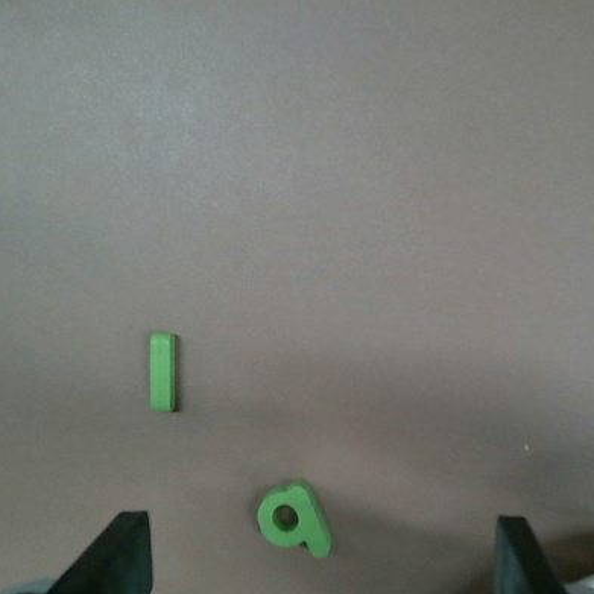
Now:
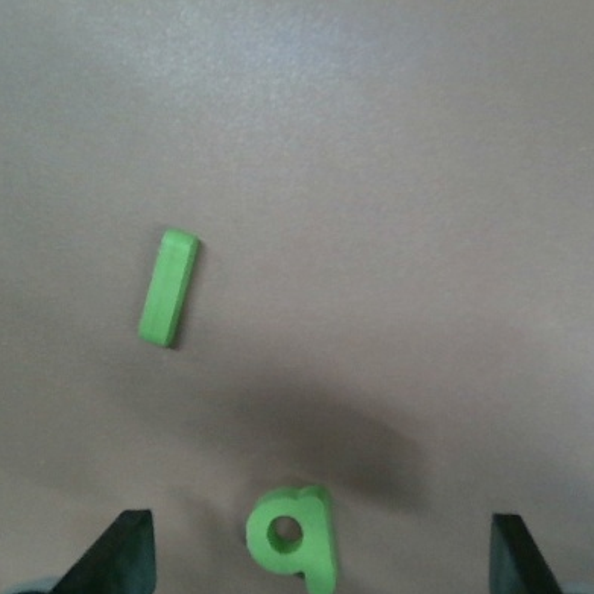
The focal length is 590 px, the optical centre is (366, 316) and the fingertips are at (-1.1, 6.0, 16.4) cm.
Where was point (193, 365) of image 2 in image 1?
[194, 419]
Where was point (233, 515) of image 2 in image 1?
[244, 512]
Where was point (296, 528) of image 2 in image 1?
[292, 512]
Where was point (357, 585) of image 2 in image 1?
[347, 542]
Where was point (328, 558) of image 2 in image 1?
[321, 529]
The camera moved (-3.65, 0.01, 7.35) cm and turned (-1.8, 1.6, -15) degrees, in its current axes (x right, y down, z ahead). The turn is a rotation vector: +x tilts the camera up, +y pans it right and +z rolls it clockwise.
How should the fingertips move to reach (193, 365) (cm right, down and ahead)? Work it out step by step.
Match in image 1: (194, 419)
Lens distortion: small
With the camera's turn undone = (194, 419) rotated by (1.8, -1.6, 15) degrees = (158, 351)
Parallax in x = 158 − 193 = -35 px
Pixels from centre = 158 − 366 = -208 px
Depth = (focal length × move right − pixels from centre × move ahead) ÷ parallax = (590 × (-3.65) − (-208) × 7.35) ÷ (-35) = (-2153.5 − (-1528.8)) ÷ (-35) = -624.7 ÷ (-35) = 17.8 cm
Right of the camera = (x − centre x) × depth ÷ focal length = (193 − 366) × 17.8 ÷ 590 = -5.2 cm
Down from the camera = (y − centre y) × depth ÷ focal length = (365 − 316) × 17.8 ÷ 590 = 1.5 cm
From the fingertips = (right, down, depth) − fingertips = (-5.2, 1.5, 17.8) − (-1.1, 6.0, 16.4) = (-4.1, -4.5, 1.4) cm
Between the fingers? no
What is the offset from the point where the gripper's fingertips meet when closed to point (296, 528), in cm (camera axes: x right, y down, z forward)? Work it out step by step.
Match in image 1: (292, 512)
Lens distortion: small
With the camera's turn undone = (292, 512) rotated by (1.8, -1.6, 15) degrees = (230, 465)
Parallax in x = 230 − 296 = -66 px
Pixels from centre = 230 − 366 = -136 px
Depth = (focal length × move right − pixels from centre × move ahead) ÷ parallax = (590 × (-3.65) − (-136) × 7.35) ÷ (-66) = (-2153.5 − (-999.6)) ÷ (-66) = -1153.9 ÷ (-66) = 17.5 cm
Right of the camera = (x − centre x) × depth ÷ focal length = (296 − 366) × 17.5 ÷ 590 = -2.1 cm
Down from the camera = (y − centre y) × depth ÷ focal length = (528 − 316) × 17.5 ÷ 590 = 6.3 cm
From the fingertips = (right, down, depth) − fingertips = (-2.1, 6.3, 17.5) − (-1.1, 6.0, 16.4) = (-1.0, 0.3, 1.1) cm
Between the fingers? maybe
